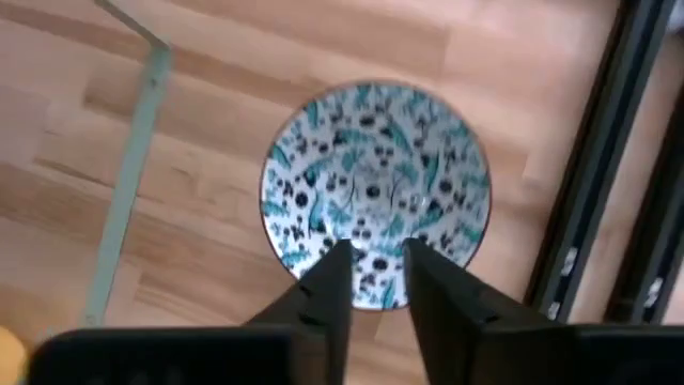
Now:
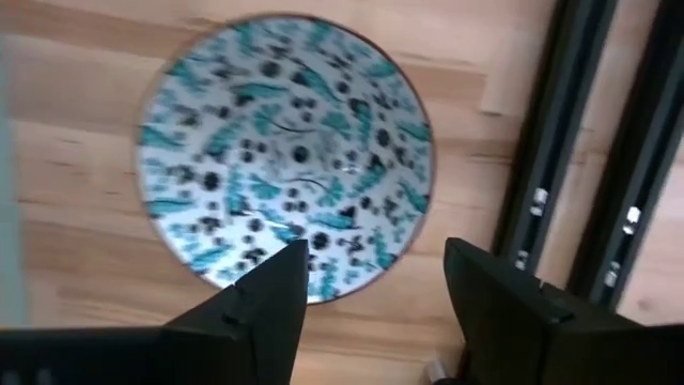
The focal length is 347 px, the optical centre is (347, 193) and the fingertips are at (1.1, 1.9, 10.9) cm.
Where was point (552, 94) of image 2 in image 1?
[583, 173]
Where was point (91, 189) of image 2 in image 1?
[195, 195]
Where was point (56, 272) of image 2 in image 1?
[143, 259]
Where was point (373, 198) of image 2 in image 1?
[430, 234]
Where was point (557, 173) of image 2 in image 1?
[587, 237]
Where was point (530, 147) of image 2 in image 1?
[563, 215]
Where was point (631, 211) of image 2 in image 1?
[653, 280]
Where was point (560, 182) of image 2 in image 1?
[590, 245]
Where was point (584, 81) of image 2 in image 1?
[610, 168]
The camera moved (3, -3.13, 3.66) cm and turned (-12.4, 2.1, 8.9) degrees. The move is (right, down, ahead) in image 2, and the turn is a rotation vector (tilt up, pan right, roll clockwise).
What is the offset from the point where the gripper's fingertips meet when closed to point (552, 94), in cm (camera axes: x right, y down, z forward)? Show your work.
In image 1: (583, 173)
Lens distortion: small
Without the rotation = (583, 173) rotated by (12.4, -2.1, -8.9) degrees = (564, 60)
Disparity in y = 60 - 94 = -34 px
Pixels from centre = 60 - 193 = -133 px
Depth = (focal length × move down - pixels from centre × move ahead) / disparity = (347 × (-3.13) - (-133) × 3.66) / (-34) = (-1086.11 - (-486.78)) / (-34) = -599.33 / (-34) = 17.6 cm
Right of the camera = (x - centre x) × depth / focal length = (552 - 347) × 17.6 / 347 = 10.4 cm
Down from the camera = (y - centre y) × depth / focal length = (94 - 193) × 17.6 / 347 = -5.0 cm
From the fingertips = (right, down, depth) - fingertips = (10.4, -5.0, 17.6) - (1.1, 1.9, 10.9) = (9.3, -6.9, 6.7) cm
Is that point where the fingertips would close? no
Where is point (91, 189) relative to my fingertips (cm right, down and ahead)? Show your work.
In image 1: (195, 195)
Lens distortion: small
Without the rotation = (195, 195) rotated by (12.4, -2.1, -8.9) degrees = (173, 144)
Disparity in x = 173 - 91 = 82 px
Pixels from centre = 173 - 347 = -174 px
Depth = (focal length × move right - pixels from centre × move ahead) / disparity = (347 × 3 - (-174) × 3.66) / 82 = (1041 - (-636.84)) / 82 = 1677.84 / 82 = 20.5 cm
Right of the camera ≈ -15.4 cm
Down from the camera ≈ -0.2 cm
From the fingertips = (right, down, depth) - fingertips = (-15.4, -0.2, 20.5) - (1.1, 1.9, 10.9) = (-16.5, -2.1, 9.6) cm
Is that point where the fingertips would close? no
